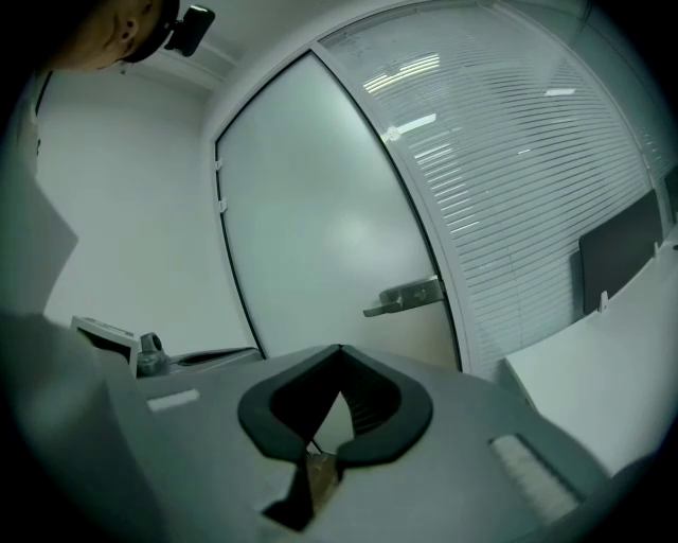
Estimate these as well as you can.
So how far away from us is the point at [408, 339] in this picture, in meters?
About 0.442 m
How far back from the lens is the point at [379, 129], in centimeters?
About 38.5 cm
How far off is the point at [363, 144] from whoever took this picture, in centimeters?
About 43.1 cm
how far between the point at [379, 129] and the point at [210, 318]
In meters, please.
About 1.131 m
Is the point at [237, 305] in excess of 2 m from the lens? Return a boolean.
False
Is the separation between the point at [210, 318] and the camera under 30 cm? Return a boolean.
False
